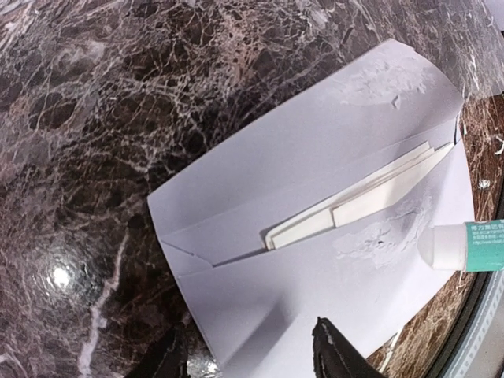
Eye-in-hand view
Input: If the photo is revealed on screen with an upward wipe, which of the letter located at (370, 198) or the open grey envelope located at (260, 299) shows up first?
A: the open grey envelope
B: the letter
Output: A: the open grey envelope
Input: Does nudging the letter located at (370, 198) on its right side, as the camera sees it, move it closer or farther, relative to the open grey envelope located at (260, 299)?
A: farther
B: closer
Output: B: closer
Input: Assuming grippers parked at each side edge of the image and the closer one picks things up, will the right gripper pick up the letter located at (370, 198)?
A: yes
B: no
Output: A: yes
